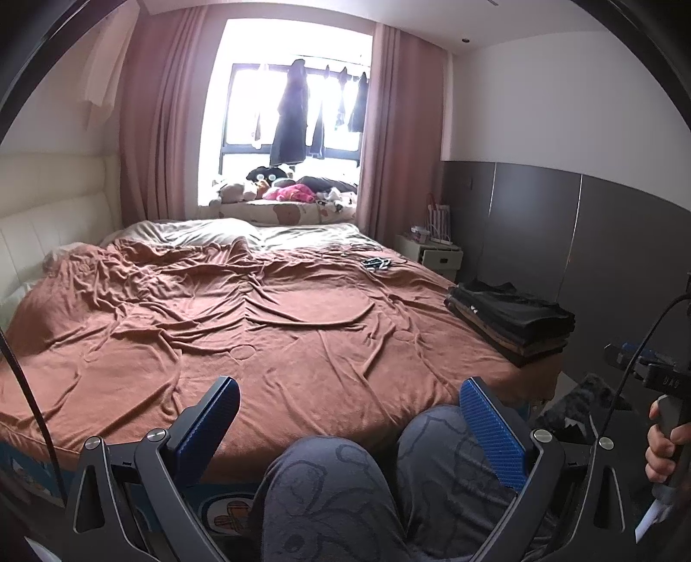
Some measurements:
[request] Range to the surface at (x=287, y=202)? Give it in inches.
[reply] 72.0 inches
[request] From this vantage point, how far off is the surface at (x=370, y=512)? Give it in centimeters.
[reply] 19.6 centimeters
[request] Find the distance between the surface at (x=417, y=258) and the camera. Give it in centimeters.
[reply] 182.2 centimeters
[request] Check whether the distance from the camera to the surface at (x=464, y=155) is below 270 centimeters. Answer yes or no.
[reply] yes
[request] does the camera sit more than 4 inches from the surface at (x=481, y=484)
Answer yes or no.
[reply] yes
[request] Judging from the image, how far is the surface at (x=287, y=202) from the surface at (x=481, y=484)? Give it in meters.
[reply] 1.948 meters
